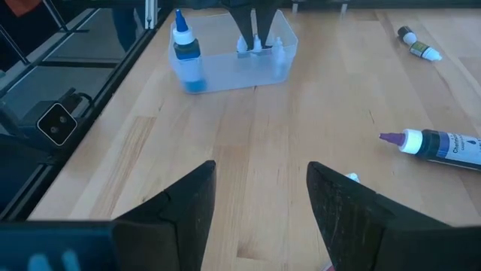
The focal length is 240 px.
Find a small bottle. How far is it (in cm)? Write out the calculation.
Location: (419, 49)
Edge pixels: (412, 45), (440, 59)
Span in pixels = sqrt((440 - 412)**2 + (59 - 45)**2) = 31 px
Real span ~ 4.9 cm
Distance = focal length * real span / span in pixels = 240 * 4.9 / 31 = 37.9 cm
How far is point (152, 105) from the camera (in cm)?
37.3
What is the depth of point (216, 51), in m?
0.457
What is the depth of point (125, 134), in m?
0.337
